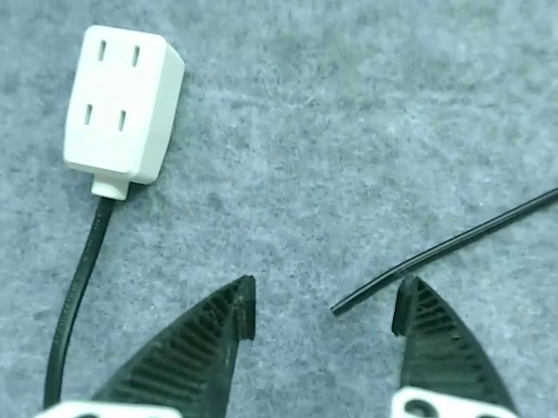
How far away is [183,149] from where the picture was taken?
0.14 m

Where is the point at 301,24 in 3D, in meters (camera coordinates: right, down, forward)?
(0.004, -0.065, 0.139)

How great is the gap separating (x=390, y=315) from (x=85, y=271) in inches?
4.18

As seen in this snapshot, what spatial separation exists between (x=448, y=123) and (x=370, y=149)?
2.7 centimetres

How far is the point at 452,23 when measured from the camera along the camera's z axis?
0.437 feet

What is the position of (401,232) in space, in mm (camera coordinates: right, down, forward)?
(37, 8, 131)

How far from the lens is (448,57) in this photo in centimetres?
13.3

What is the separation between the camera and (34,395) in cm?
13.8

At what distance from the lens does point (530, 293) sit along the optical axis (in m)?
0.13

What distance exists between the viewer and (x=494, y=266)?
128mm

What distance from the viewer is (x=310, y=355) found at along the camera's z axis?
0.430 feet

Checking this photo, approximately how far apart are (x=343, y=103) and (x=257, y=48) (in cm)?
3.7

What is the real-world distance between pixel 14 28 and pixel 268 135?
0.355 feet

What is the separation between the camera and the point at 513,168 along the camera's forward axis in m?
0.13

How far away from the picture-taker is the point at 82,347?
0.14 m

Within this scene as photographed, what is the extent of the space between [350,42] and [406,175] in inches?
2.00

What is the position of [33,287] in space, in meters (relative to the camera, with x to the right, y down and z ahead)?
(-0.092, 0.028, 0.142)
